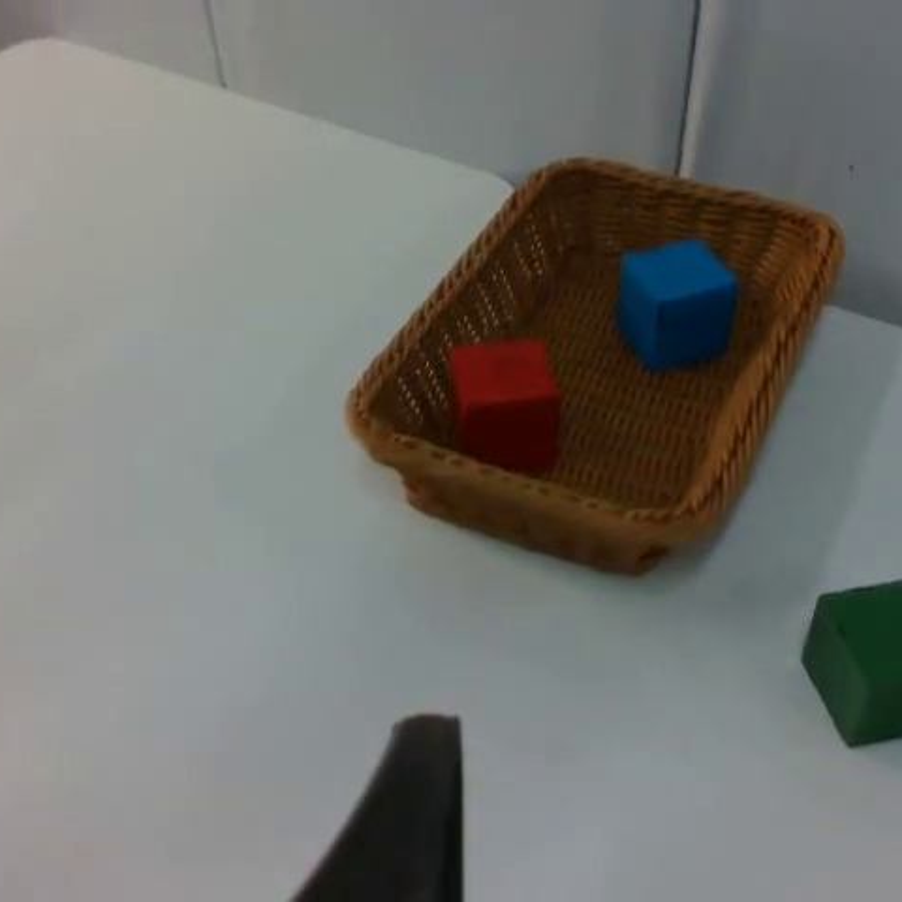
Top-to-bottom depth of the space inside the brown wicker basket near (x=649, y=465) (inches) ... 2.2 inches
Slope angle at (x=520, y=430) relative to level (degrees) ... 89°
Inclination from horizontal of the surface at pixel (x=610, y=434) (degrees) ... 0°
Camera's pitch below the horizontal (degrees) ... 44°
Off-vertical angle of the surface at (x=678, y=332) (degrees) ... 1°
